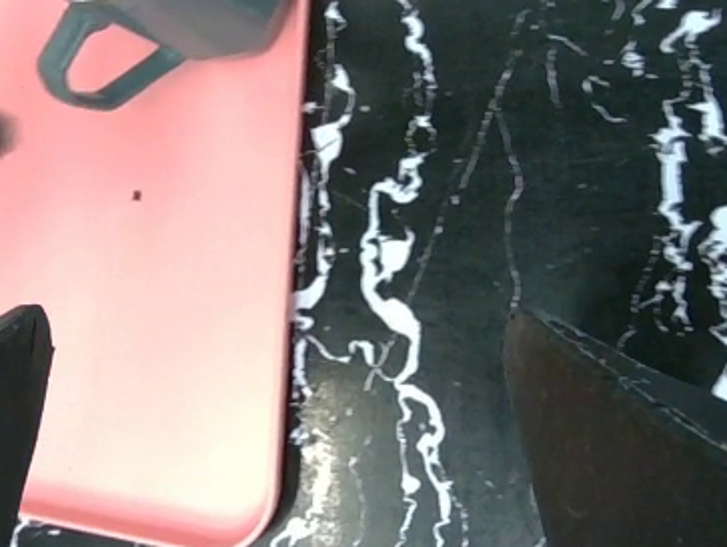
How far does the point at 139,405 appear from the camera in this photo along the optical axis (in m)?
0.381

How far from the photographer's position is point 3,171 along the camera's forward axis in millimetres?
419

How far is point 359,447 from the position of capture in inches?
13.66

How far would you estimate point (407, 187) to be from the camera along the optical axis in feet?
1.145

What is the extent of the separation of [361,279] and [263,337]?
0.053 m

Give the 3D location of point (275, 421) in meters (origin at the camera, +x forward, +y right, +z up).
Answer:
(0.353, -0.040, -0.066)

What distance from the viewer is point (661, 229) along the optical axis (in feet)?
1.037

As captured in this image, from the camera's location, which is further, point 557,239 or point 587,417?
point 557,239

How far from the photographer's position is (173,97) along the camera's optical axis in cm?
38.8

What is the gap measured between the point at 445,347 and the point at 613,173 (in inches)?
3.87

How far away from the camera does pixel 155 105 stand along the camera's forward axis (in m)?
0.391

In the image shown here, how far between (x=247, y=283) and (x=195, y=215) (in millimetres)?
45

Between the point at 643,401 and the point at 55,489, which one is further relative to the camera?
the point at 55,489

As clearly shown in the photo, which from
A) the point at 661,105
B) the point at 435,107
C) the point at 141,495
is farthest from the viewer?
the point at 141,495

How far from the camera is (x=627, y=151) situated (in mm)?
322

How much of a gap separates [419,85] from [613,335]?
134 mm

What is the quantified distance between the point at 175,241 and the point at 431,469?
0.529 ft

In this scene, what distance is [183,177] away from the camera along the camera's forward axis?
0.382 metres

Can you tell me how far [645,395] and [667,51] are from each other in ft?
0.836

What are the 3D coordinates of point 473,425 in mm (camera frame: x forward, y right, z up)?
(333, 44, -62)

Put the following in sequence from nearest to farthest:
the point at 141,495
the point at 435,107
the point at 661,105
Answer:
the point at 661,105
the point at 435,107
the point at 141,495

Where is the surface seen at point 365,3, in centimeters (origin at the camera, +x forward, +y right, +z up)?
(36.2, 0.1, 12.7)

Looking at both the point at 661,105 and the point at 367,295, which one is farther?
the point at 367,295
